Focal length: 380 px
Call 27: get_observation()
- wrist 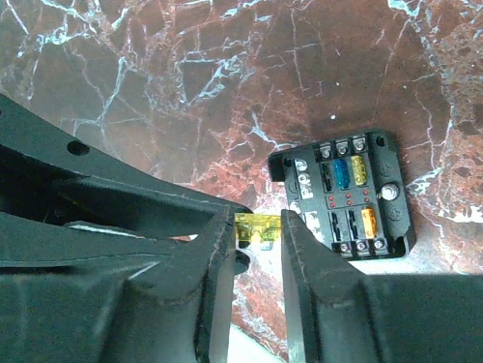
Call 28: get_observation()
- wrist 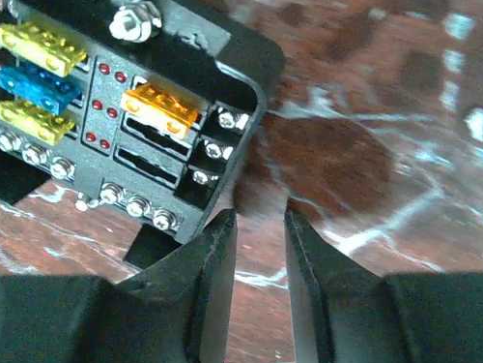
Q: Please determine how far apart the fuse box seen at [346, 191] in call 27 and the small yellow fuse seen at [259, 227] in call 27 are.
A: about 12.9cm
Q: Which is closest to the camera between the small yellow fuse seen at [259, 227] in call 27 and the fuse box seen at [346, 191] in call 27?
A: the small yellow fuse
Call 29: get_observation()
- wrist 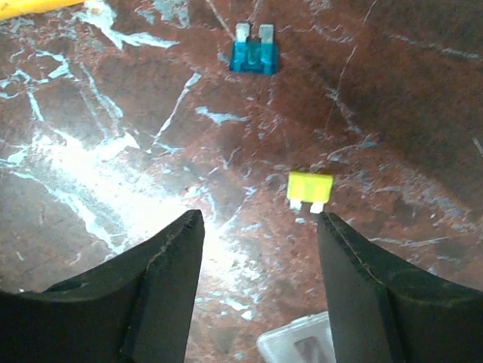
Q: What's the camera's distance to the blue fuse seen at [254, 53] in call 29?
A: about 14.8cm
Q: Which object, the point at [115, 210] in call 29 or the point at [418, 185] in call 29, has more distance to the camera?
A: the point at [115, 210] in call 29
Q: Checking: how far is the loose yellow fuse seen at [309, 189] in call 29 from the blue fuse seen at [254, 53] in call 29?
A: about 6.2cm
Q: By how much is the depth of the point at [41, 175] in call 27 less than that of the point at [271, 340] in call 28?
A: 4.4cm
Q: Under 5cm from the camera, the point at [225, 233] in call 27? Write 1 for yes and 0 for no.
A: 0
